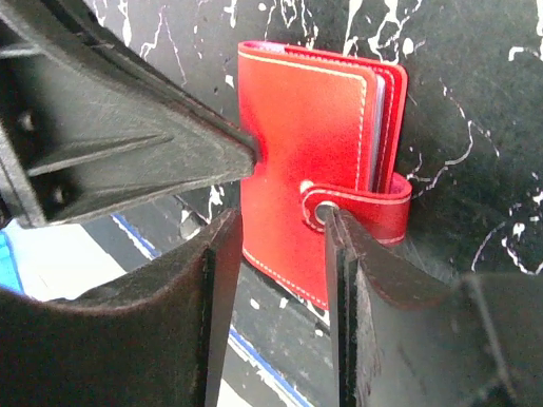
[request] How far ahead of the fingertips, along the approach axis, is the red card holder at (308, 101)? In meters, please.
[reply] 0.033 meters.
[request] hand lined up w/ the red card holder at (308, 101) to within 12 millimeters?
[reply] No.
